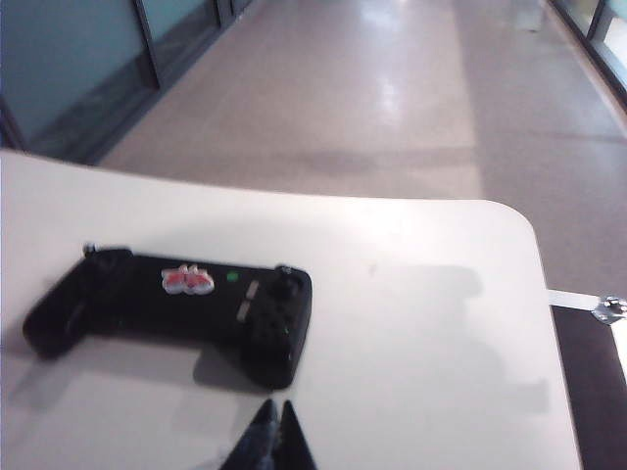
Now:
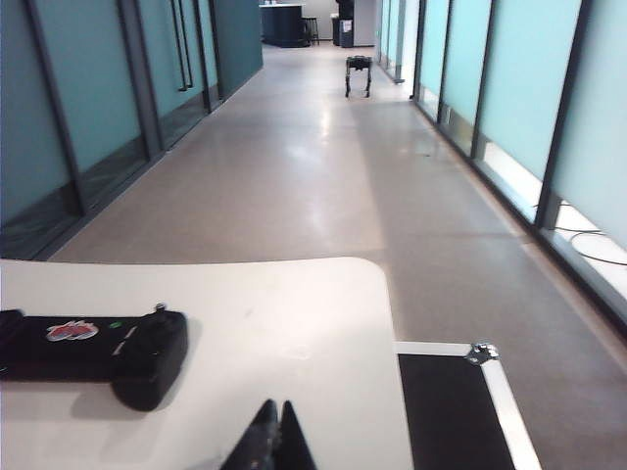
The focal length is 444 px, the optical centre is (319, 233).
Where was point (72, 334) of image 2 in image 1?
[188, 284]
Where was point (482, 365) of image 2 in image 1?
[613, 325]
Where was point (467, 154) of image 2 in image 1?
[584, 32]
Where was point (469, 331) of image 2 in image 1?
[564, 251]
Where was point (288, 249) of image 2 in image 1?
[367, 140]
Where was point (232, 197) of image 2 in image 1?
[308, 74]
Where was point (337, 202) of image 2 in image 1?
[424, 86]
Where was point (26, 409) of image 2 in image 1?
[147, 368]
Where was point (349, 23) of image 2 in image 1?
out of view
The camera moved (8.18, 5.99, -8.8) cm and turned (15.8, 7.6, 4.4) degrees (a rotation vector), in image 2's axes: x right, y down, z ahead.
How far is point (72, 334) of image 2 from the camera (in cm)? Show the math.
Same point in image 1: (188, 284)
Lens distortion: small
Without the rotation = (188, 284) rotated by (-15.8, -7.6, -4.4) degrees = (117, 436)
Parallax in y = 436 - 334 = 102 px
Pixels from centre = 436 - 233 = 203 px
Depth = (focal length * move down - pixels from centre * move ahead) / parallax = (444 * 5.99 - 203 * (-8.8)) / 102 = (2659.56 - (-1786.4)) / 102 = 4445.96 / 102 = 43.6 cm
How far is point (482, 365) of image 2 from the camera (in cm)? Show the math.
Same point in image 1: (613, 325)
Lens distortion: small
Without the rotation = (613, 325) rotated by (-15.8, -7.6, -4.4) degrees = (567, 429)
Parallax in x = 567 - 482 = 85 px
Pixels from centre = 567 - 319 = 248 px
Depth = (focal length * move right - pixels from centre * move ahead) / parallax = (444 * 8.18 - 248 * (-8.8)) / 85 = (3631.92 - (-2182.4)) / 85 = 5814.32 / 85 = 68.4 cm
